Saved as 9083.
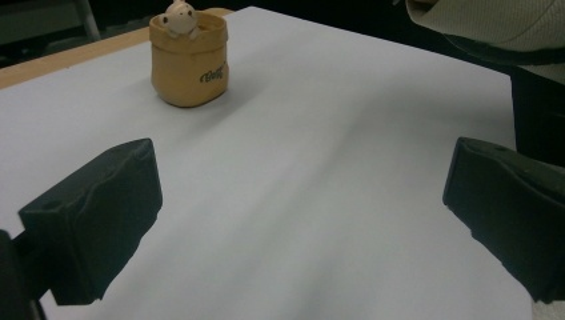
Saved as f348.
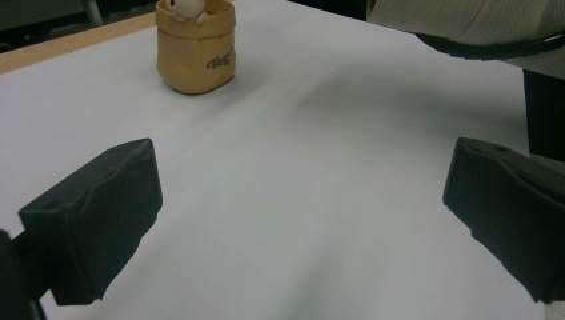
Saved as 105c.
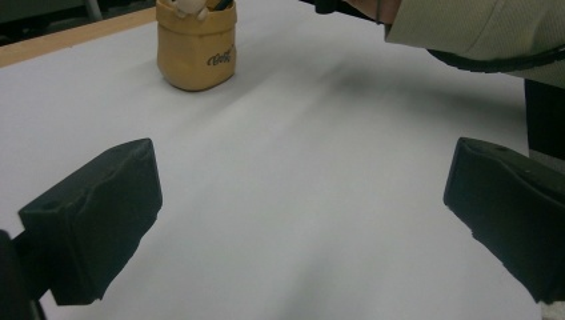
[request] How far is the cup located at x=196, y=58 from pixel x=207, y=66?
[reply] Straight-line distance, the cup located at x=196, y=58 to pixel x=207, y=66: 1.3 cm.
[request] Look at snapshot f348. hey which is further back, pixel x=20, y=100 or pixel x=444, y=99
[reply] Of pixel x=20, y=100 and pixel x=444, y=99, the one sitting further away is pixel x=444, y=99.
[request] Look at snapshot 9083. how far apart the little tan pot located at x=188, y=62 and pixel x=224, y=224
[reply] The distance of the little tan pot located at x=188, y=62 from pixel x=224, y=224 is about 16.6 cm.
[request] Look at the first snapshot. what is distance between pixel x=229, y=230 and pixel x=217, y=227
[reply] The segment joining pixel x=229, y=230 and pixel x=217, y=227 has a length of 0.9 cm.
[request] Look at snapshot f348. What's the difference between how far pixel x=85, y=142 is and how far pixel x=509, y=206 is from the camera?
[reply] The additional distance from the camera to pixel x=85, y=142, beyond pixel x=509, y=206, is 17.6 cm.
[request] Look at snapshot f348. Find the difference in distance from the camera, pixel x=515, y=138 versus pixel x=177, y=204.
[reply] The extra depth of pixel x=515, y=138 over pixel x=177, y=204 is 10.6 cm.
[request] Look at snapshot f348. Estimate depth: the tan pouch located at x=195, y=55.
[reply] Looking through the camera, the tan pouch located at x=195, y=55 is about 27.7 cm away.
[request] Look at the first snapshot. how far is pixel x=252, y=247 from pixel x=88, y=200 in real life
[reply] The Euclidean distance from pixel x=88, y=200 to pixel x=252, y=247 measures 15.3 cm.
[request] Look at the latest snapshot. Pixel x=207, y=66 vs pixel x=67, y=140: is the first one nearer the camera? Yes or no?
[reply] No.
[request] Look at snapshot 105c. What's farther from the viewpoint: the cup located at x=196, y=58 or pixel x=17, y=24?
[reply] When the cup located at x=196, y=58 and pixel x=17, y=24 are compared by camera distance, the farther is pixel x=17, y=24.
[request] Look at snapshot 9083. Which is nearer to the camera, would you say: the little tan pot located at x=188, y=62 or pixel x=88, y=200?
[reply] Measured from the camera, the closer of the little tan pot located at x=188, y=62 and pixel x=88, y=200 is pixel x=88, y=200.
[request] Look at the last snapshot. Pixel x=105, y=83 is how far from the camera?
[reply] The distance between the lens and pixel x=105, y=83 is 30.5 cm.
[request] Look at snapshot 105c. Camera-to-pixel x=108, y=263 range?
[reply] The camera sees pixel x=108, y=263 at a depth of 6.1 cm.
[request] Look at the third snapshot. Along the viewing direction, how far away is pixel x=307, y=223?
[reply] In camera coordinates, pixel x=307, y=223 has a depth of 20.5 cm.
